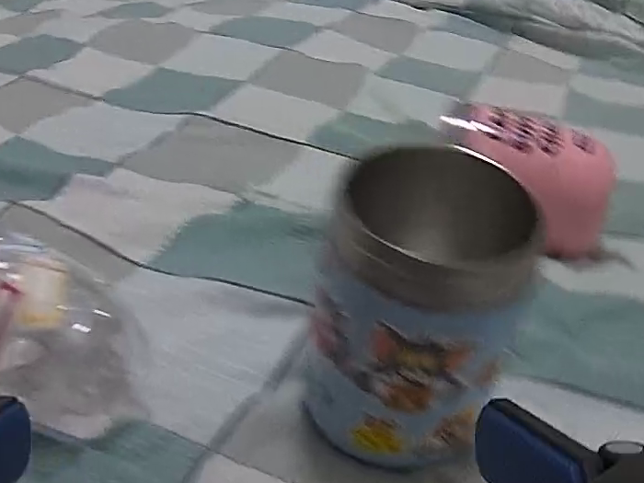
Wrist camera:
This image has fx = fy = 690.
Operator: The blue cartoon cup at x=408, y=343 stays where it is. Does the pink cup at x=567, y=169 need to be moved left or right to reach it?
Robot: Left
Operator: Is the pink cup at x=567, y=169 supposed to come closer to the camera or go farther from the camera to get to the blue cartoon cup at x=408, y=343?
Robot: Closer
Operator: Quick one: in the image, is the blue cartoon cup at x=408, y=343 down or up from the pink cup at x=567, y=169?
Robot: Down
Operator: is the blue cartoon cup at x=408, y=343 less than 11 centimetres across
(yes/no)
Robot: Yes
